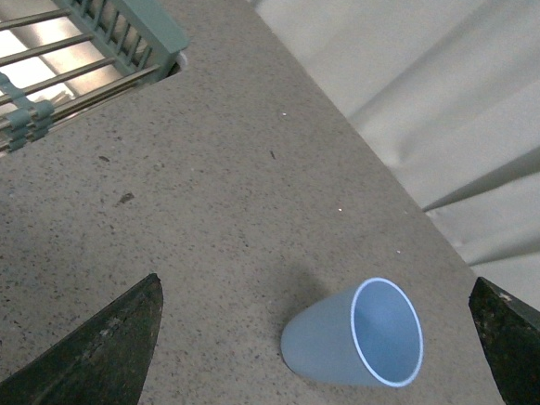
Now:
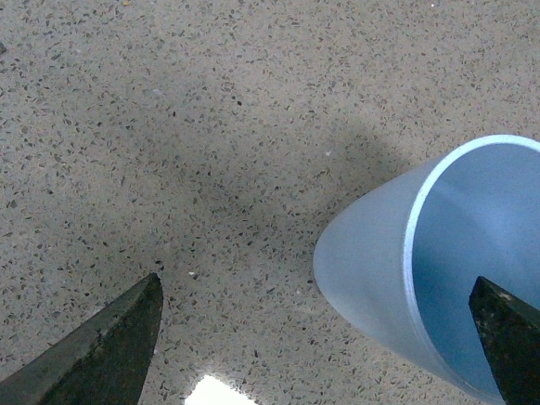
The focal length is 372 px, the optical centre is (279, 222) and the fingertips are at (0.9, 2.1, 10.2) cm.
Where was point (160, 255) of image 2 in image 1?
[199, 326]
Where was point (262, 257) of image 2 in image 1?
[253, 336]
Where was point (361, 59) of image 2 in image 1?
[306, 232]
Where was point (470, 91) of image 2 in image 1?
[358, 257]
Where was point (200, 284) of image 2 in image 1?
[220, 347]
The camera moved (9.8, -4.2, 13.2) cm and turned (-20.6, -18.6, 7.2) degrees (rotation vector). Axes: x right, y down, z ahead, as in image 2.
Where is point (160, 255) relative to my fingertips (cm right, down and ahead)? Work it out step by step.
Match in image 1: (199, 326)
Lens distortion: small
Corrected for the turn = (199, 326) rotated by (20.6, 18.6, -7.2) degrees = (327, 190)
Parallax in x = 327 − 160 = 167 px
Pixels from centre = 327 − 279 = 48 px
Depth = (focal length × move right − pixels from centre × move ahead) ÷ parallax = (372 × 9.8 − 48 × 13.2) ÷ 167 = (3645.6 − 633.6) ÷ 167 = 3012 ÷ 167 = 18.0 cm
Right of the camera = (x − centre x) × depth ÷ focal length = (160 − 279) × 18.0 ÷ 372 = -5.8 cm
Down from the camera = (y − centre y) × depth ÷ focal length = (255 − 222) × 18.0 ÷ 372 = 1.6 cm
Offset = (right, down, depth) − fingertips = (-5.8, 1.6, 18.0) − (0.9, 2.1, 10.2) = (-6.7, -0.5, 7.8) cm
Between the fingers? no
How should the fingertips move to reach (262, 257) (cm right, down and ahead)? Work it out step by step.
Match in image 1: (253, 336)
Lens distortion: small
Corrected for the turn = (253, 336) rotated by (20.6, 18.6, -7.2) degrees = (382, 194)
Parallax in x = 382 − 262 = 120 px
Pixels from centre = 382 − 279 = 103 px
Depth = (focal length × move right − pixels from centre × move ahead) ÷ parallax = (372 × 9.8 − 103 × 13.2) ÷ 120 = (3645.6 − 1359.6) ÷ 120 = 2286 ÷ 120 = 19.1 cm
Right of the camera = (x − centre x) × depth ÷ focal length = (262 − 279) × 19.1 ÷ 372 = -0.9 cm
Down from the camera = (y − centre y) × depth ÷ focal length = (257 − 222) × 19.1 ÷ 372 = 1.8 cm
Offset = (right, down, depth) − fingertips = (-0.9, 1.8, 19.1) − (0.9, 2.1, 10.2) = (-1.8, -0.3, 8.9) cm
Between the fingers? no
